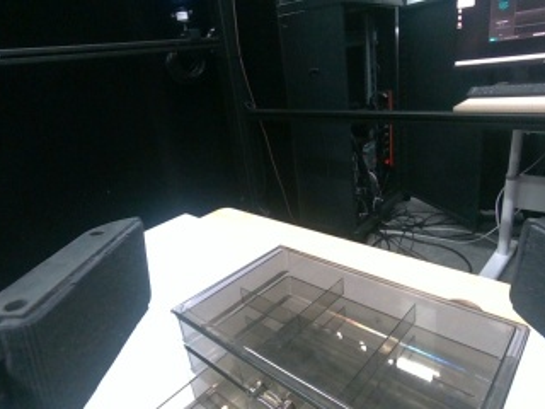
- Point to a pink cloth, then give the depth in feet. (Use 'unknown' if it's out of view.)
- unknown
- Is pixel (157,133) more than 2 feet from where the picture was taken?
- Yes.
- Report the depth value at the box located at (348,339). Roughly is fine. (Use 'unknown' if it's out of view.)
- 1 foot.
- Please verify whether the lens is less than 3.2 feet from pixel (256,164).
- No.
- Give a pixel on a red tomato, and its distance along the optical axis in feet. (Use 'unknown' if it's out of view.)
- unknown
